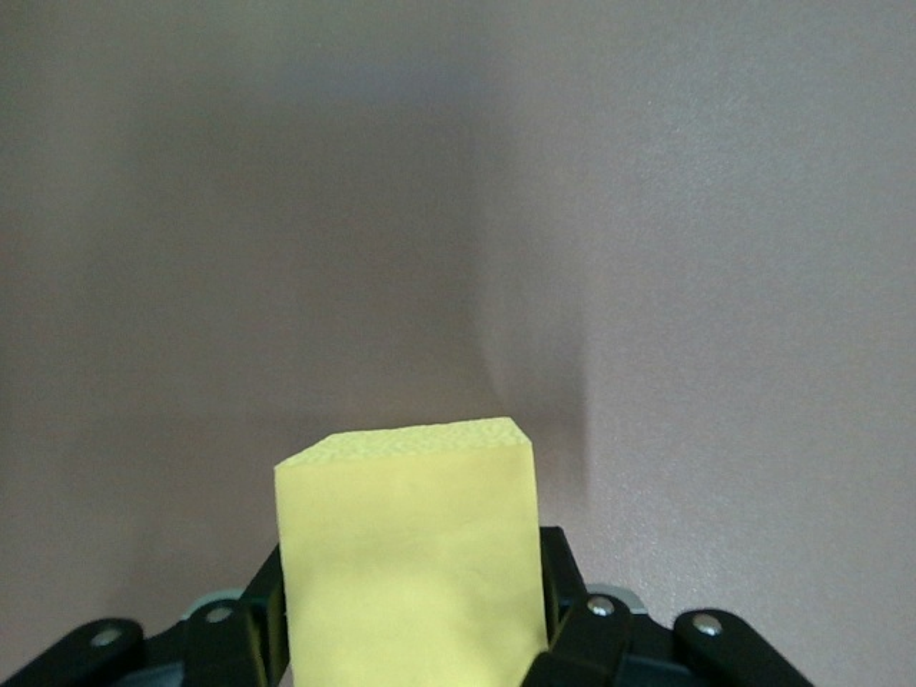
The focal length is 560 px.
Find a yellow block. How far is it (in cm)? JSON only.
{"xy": [411, 551], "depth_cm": 11.8}
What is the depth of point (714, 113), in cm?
18.1
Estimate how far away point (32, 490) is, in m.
0.199
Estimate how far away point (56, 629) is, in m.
0.196
